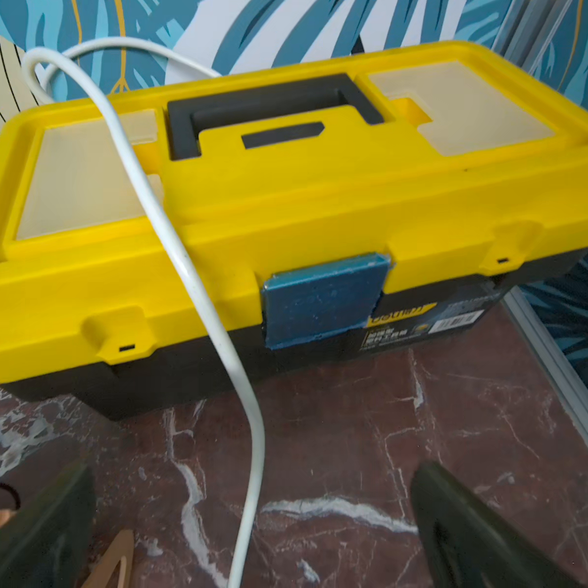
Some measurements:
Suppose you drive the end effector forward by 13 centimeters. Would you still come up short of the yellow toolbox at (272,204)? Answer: No
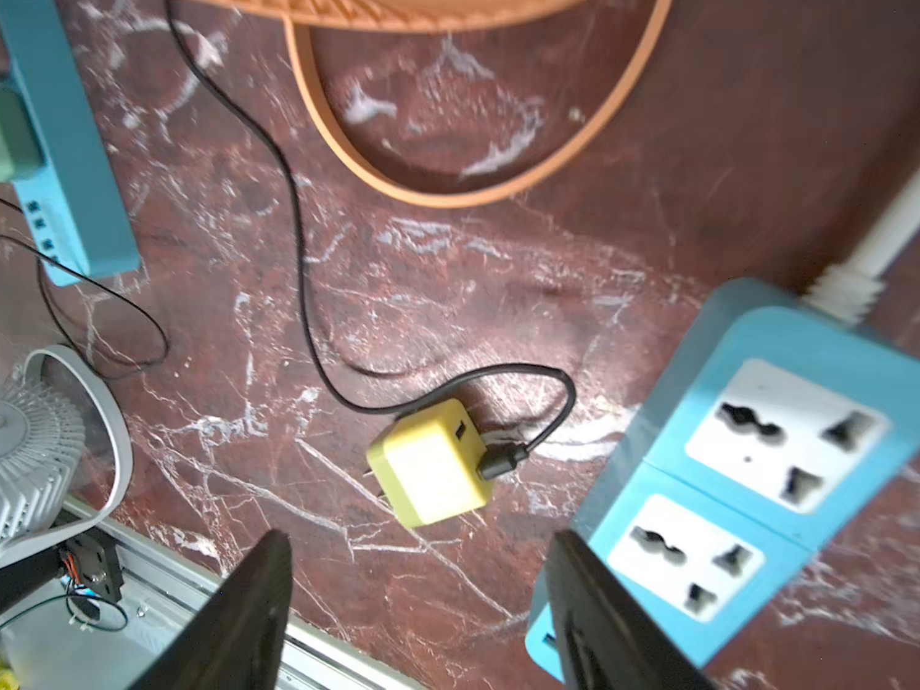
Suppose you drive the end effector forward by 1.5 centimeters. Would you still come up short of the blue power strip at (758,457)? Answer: Yes
